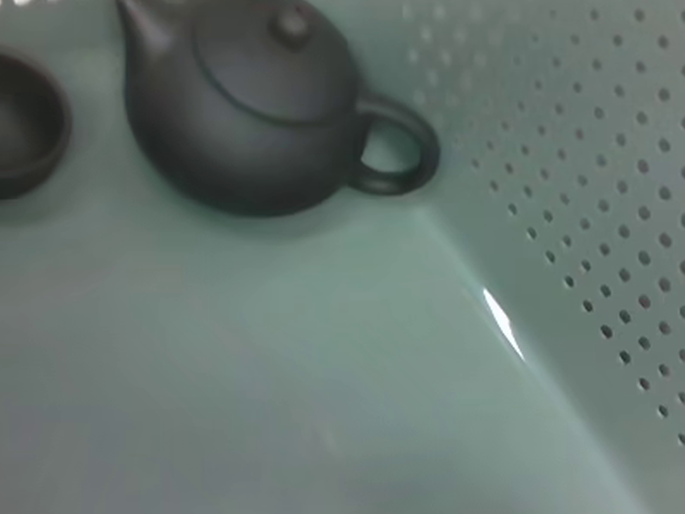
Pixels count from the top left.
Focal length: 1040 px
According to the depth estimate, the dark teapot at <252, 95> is 315 mm from the camera.
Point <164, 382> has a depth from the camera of 310 mm.
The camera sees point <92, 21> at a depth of 335 mm.
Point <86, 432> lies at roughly 293 mm from the camera.
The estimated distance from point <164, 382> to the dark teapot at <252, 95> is 90 mm.
